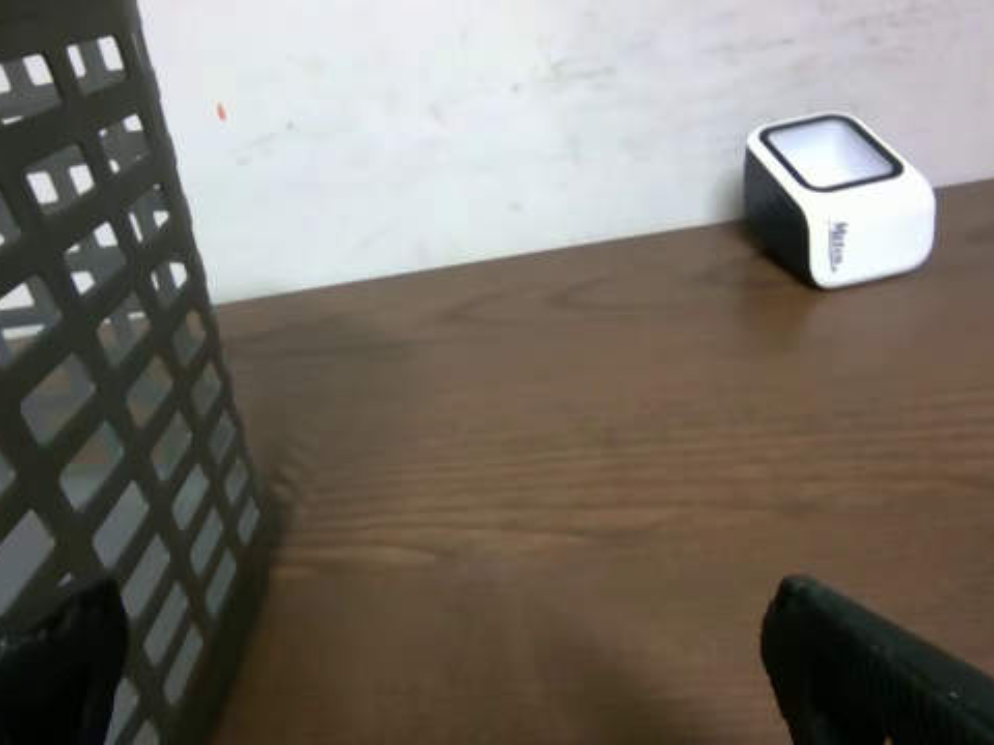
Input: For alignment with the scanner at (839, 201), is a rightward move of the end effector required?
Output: Yes.
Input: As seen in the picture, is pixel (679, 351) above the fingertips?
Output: Yes.
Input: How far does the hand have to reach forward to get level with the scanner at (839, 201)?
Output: 35.7 cm or so.
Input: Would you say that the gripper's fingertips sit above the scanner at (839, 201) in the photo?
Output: No.
